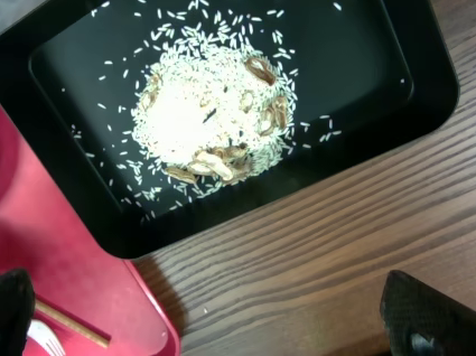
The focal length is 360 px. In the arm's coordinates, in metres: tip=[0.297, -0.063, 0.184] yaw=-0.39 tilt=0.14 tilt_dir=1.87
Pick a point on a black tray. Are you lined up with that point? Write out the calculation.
Black tray: pixel (375, 80)
Spot straight below the gripper: (231, 122)
Offset right in the picture ~ 0.101 m
Offset up in the picture ~ 0.033 m
Picture right, in the arm's axes = (cos(yaw), sin(yaw)) = (cos(-0.39), sin(-0.39)) = (0.925, -0.380)
Picture up, in the arm's axes = (-sin(yaw), cos(yaw)) = (0.380, 0.925)
Move = offset right * picture right + offset up * picture up = 0.101 * (0.925, -0.380) + 0.033 * (0.380, 0.925) = (0.106, -0.008) m
New position = tip + move = (0.297, -0.063) + (0.106, -0.008) = (0.403, -0.071) m
Distance to move = sqrt(0.106**2 + (-0.008)**2) = 0.106 m
Lined up (within 0.02 m)? 0.106 >= 0.02, so no
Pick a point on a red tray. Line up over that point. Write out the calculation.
Red tray: pixel (27, 233)
Spot straight below the gripper: (231, 122)
Offset right in the picture ~ -0.185 m
Offset up in the picture ~ -0.113 m
Picture right, in the arm's axes = (cos(yaw), sin(yaw)) = (cos(-0.39), sin(-0.39)) = (0.925, -0.380)
Picture up, in the arm's axes = (-sin(yaw), cos(yaw)) = (0.380, 0.925)
Move = offset right * picture right + offset up * picture up = -0.185 * (0.925, -0.380) + (-0.113) * (0.380, 0.925) = (-0.214, -0.034) m
New position = tip + move = (0.297, -0.063) + (-0.214, -0.034) = (0.083, -0.097) m
Distance to move = sqrt((-0.214)**2 + (-0.034)**2) = 0.217 m
Lined up before moving (within 0.02 m)? 0.217 >= 0.02, so no
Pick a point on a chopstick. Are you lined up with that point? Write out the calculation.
Chopstick: pixel (57, 316)
Spot straight below the gripper: (231, 122)
Offset right in the picture ~ -0.167 m
Offset up in the picture ~ -0.204 m
Picture right, in the arm's axes = (cos(yaw), sin(yaw)) = (cos(-0.39), sin(-0.39)) = (0.925, -0.380)
Picture up, in the arm's axes = (-sin(yaw), cos(yaw)) = (0.380, 0.925)
Move = offset right * picture right + offset up * picture up = -0.167 * (0.925, -0.380) + (-0.204) * (0.380, 0.925) = (-0.232, -0.125) m
New position = tip + move = (0.297, -0.063) + (-0.232, -0.125) = (0.065, -0.188) m
Distance to move = sqrt((-0.232)**2 + (-0.125)**2) = 0.264 m
Lined up (within 0.02 m)? 0.264 >= 0.02, so no
